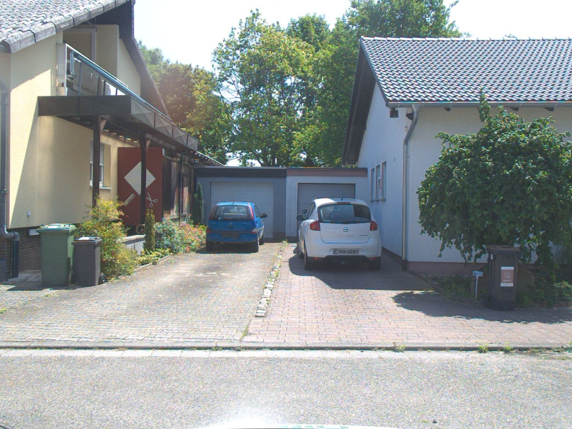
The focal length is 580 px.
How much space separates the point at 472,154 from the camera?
32.0 feet

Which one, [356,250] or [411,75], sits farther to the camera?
[411,75]

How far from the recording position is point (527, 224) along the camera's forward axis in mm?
9149

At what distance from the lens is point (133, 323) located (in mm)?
7405

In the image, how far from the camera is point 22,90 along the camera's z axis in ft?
36.5

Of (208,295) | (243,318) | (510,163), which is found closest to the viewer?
(243,318)

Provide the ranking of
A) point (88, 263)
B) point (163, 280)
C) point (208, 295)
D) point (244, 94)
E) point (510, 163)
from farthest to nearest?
1. point (244, 94)
2. point (163, 280)
3. point (88, 263)
4. point (208, 295)
5. point (510, 163)

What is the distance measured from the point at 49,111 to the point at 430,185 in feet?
25.7

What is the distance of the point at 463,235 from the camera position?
985cm

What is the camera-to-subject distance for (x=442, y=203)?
33.4 feet

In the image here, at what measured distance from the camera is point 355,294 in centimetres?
1003

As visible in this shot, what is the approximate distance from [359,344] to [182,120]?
170 feet

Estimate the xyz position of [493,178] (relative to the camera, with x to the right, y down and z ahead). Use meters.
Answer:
(3.24, -0.54, 9.11)

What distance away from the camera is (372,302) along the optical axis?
938 centimetres

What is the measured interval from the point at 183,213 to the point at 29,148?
868cm

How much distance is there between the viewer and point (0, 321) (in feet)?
23.8

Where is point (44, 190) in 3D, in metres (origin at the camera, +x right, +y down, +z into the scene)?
(-5.17, -0.50, 12.23)

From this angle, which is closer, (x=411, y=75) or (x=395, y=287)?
(x=395, y=287)

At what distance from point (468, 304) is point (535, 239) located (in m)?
2.58

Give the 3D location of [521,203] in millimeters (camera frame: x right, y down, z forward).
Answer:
(3560, -150, 8823)

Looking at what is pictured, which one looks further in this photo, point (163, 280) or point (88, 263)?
point (163, 280)

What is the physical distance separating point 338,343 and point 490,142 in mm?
4722

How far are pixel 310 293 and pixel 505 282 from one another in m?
3.19
